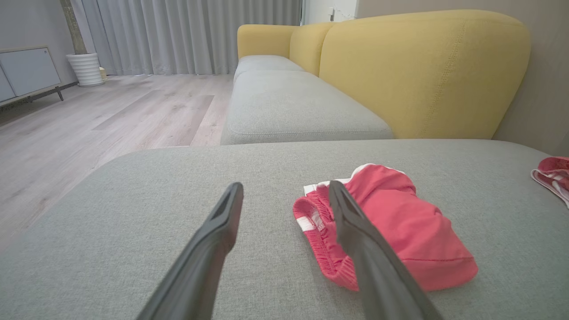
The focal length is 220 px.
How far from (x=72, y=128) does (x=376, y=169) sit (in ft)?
6.67

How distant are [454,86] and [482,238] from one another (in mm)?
509

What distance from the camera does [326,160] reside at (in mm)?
404

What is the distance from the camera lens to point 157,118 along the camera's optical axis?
166.4cm

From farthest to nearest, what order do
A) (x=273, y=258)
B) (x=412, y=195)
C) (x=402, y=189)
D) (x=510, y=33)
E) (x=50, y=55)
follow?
(x=50, y=55) → (x=510, y=33) → (x=402, y=189) → (x=412, y=195) → (x=273, y=258)

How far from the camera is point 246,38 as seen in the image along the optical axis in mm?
2555

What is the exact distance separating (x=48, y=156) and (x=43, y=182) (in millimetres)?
308

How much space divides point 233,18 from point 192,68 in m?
0.97

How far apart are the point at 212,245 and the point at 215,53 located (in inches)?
153.39

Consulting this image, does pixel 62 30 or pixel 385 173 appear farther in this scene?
pixel 62 30

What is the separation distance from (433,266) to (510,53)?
0.72 meters

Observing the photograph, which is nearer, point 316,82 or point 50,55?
point 316,82

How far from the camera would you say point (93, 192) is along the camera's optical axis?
1.091 feet

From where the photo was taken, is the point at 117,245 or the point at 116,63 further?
the point at 116,63

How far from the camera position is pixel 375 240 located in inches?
2.75

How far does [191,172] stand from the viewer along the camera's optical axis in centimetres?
37.1

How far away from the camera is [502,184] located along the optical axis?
35.3 cm

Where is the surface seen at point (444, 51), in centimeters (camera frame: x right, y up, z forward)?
(43.3, 32.1, 57.1)

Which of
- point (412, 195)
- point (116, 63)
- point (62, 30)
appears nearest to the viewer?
point (412, 195)

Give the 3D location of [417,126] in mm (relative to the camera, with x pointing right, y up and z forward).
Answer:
(418, 136, 677)

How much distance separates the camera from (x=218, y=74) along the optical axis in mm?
3484

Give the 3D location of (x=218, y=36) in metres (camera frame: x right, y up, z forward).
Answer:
(-1.004, 2.005, 3.226)

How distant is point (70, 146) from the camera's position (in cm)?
123.8
